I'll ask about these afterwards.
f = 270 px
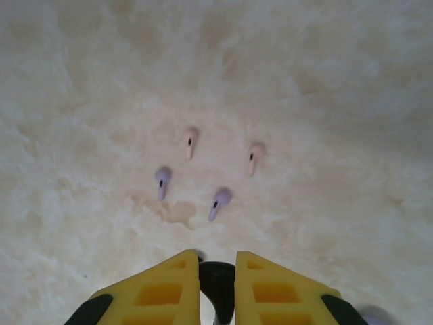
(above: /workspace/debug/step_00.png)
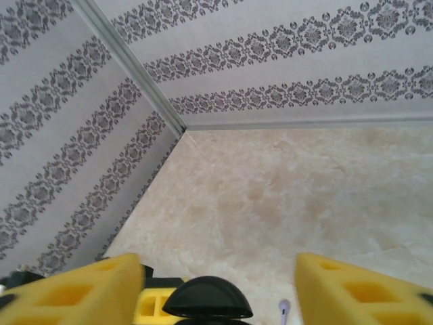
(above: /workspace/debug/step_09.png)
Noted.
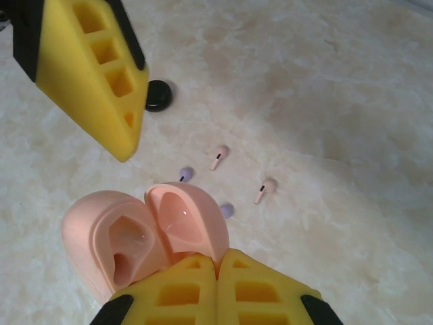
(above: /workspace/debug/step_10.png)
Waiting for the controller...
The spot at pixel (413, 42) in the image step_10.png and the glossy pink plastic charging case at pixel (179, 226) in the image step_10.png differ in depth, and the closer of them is the glossy pink plastic charging case at pixel (179, 226) in the image step_10.png.
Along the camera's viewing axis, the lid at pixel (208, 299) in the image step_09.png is 12.9 centimeters out.
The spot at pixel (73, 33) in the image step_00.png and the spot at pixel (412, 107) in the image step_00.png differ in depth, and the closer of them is the spot at pixel (412, 107) in the image step_00.png.
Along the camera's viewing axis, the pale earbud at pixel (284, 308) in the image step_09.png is 41.2 centimeters out.
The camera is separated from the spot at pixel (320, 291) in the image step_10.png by 27.9 centimeters.
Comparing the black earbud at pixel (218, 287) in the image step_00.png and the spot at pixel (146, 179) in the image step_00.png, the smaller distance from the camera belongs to the black earbud at pixel (218, 287) in the image step_00.png.
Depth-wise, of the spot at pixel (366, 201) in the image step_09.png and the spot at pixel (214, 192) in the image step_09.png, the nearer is the spot at pixel (366, 201) in the image step_09.png.
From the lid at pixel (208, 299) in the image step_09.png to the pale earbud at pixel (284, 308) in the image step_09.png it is 34.2 centimeters.
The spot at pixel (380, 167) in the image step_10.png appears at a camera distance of 31.2 centimeters.
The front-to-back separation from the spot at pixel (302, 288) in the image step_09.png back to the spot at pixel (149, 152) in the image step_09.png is 78.7 centimeters.
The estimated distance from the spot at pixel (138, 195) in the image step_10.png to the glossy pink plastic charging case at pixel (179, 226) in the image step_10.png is 27.6 centimeters.
